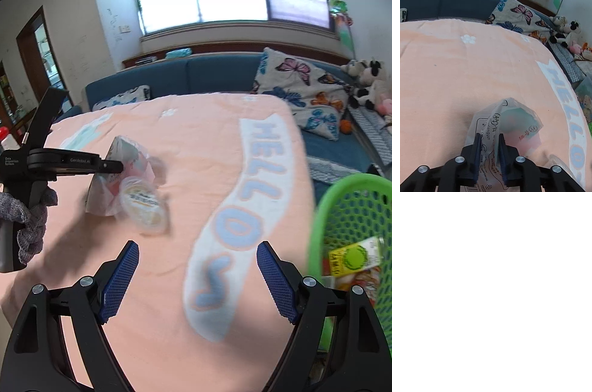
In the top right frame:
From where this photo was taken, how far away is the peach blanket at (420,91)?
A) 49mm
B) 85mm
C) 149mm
C
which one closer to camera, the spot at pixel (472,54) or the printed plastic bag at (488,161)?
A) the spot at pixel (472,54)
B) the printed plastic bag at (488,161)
B
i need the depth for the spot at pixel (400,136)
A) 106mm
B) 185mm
A
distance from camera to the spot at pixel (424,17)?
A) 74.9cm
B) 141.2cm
A
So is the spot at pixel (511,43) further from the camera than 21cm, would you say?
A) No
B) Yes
B
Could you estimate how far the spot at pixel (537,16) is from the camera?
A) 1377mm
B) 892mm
B
